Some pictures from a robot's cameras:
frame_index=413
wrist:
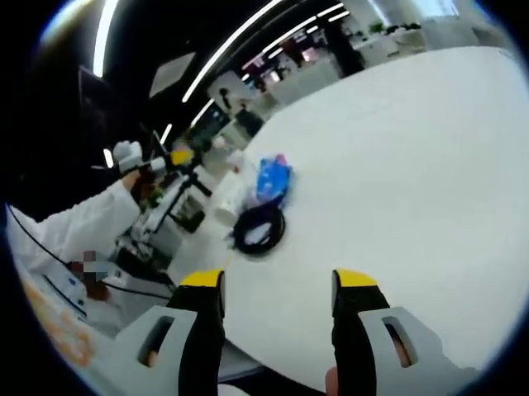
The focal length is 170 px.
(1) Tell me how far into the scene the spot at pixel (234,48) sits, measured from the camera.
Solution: 3299 mm
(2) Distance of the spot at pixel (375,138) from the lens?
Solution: 315 mm
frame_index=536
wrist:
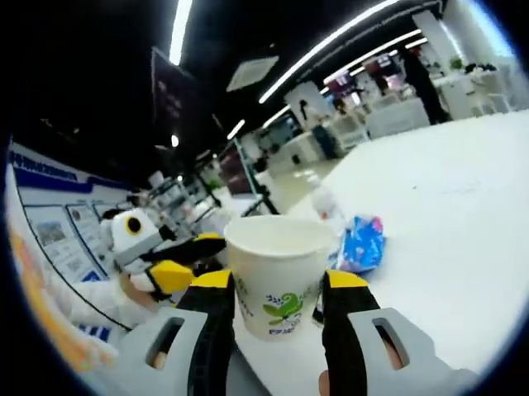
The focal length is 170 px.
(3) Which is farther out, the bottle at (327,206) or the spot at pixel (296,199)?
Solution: the spot at pixel (296,199)
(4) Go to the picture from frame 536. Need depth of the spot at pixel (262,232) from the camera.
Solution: 95 mm
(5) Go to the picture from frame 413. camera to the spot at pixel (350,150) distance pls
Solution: 347 mm
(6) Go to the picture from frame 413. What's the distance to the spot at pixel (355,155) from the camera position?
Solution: 324 mm
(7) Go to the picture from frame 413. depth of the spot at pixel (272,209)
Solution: 343 mm
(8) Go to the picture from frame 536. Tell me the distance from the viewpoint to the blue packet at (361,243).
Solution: 325 mm
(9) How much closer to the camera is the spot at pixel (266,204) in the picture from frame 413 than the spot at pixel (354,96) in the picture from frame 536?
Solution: 2621 mm
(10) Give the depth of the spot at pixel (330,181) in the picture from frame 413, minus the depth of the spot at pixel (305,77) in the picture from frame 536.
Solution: -3777 mm
